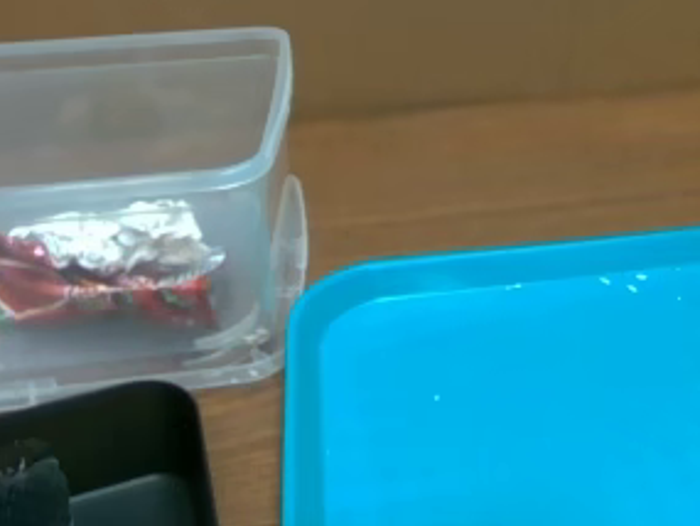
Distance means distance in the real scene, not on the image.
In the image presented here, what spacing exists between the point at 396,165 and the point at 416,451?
254mm

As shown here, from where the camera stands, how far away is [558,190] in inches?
19.35

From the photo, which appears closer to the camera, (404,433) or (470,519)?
(470,519)

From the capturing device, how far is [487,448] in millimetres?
323

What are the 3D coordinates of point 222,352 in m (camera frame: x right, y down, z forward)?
(-0.057, 0.041, 0.382)

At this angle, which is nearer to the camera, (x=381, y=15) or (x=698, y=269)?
(x=698, y=269)

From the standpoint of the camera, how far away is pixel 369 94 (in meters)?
0.602

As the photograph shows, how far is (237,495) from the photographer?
32.3cm

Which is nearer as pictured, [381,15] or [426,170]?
[426,170]

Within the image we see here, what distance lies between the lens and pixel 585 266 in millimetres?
411

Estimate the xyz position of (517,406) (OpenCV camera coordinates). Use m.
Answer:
(0.072, 0.061, 0.341)

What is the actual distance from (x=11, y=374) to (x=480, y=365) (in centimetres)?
21.3

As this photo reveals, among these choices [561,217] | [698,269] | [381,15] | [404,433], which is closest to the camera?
[404,433]

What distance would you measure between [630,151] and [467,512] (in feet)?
1.051

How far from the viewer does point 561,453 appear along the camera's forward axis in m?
0.316

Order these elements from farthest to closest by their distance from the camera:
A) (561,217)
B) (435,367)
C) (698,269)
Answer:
(561,217), (698,269), (435,367)

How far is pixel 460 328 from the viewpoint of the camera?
386 mm

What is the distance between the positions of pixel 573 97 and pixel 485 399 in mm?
345

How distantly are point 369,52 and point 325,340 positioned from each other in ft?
0.898

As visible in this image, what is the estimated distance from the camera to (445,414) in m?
0.341

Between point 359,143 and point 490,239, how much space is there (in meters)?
0.157

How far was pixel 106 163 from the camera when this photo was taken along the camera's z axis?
0.494m

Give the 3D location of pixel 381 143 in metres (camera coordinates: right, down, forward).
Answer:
(0.024, -0.085, 0.569)
